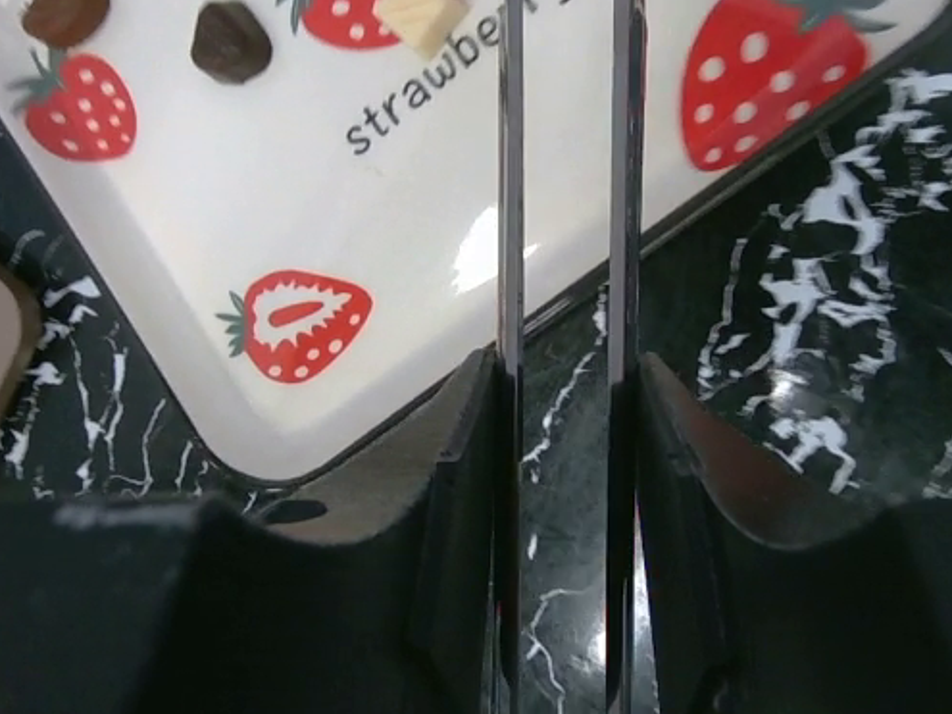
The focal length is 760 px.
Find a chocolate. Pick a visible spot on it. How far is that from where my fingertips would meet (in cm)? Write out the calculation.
Where the fingertips would meet: pixel (566, 368), depth: about 14.9 cm
Chocolate: pixel (231, 49), depth: about 29.5 cm
Forward = object depth - fingertip depth = 29.5 - 14.9 = 14.6 cm
Right of the fingertips: about -13.3 cm
Down from the fingertips: about -10.6 cm
Total distance = sqrt(forward^2 + right^2 + down^2) = sqrt(14.6^2 + (-13.3)^2 + (-10.6)^2) = 22.4 cm
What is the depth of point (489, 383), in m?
0.124
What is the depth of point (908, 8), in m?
0.252
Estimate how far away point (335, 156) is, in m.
0.302
